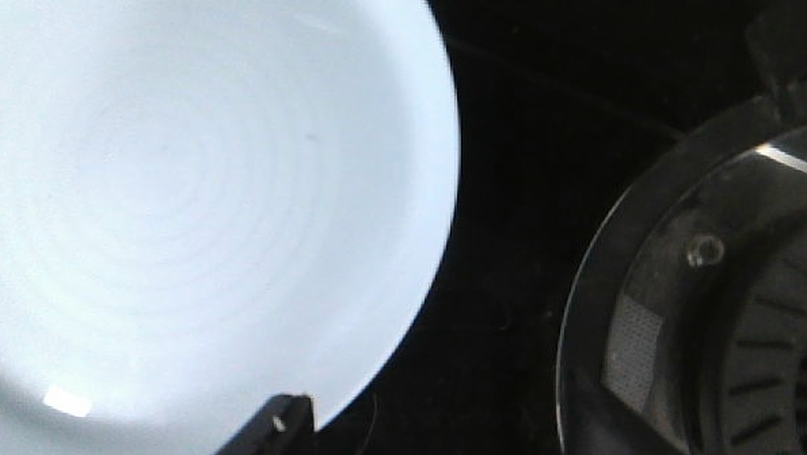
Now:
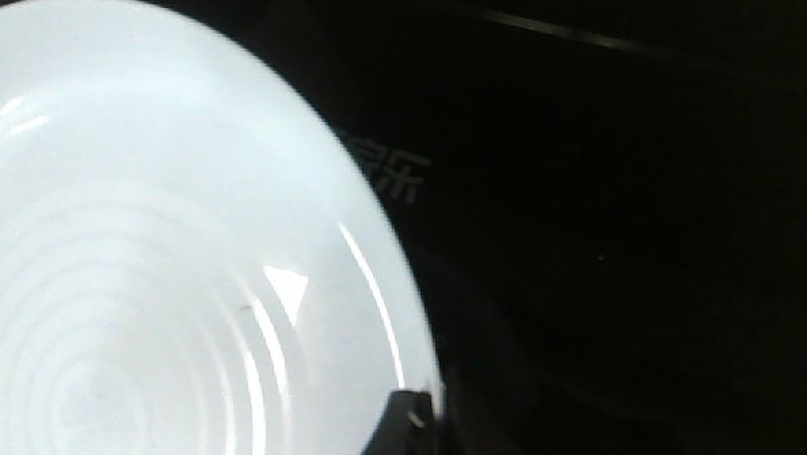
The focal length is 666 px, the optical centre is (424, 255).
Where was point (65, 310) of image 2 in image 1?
out of view
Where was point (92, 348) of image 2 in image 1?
out of view
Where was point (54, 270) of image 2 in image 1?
out of view
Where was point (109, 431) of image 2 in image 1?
out of view
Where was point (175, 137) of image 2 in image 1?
out of view
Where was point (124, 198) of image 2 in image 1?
out of view
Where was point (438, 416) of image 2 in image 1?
on the gripper
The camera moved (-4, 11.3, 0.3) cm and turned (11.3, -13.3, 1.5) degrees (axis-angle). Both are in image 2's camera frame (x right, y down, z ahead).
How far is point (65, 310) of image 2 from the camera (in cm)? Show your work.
In image 1: out of view, so can't triangulate
Estimated depth ≈ 14.0 cm
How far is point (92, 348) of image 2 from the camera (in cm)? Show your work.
In image 1: out of view, so can't triangulate
Estimated depth ≈ 13.9 cm
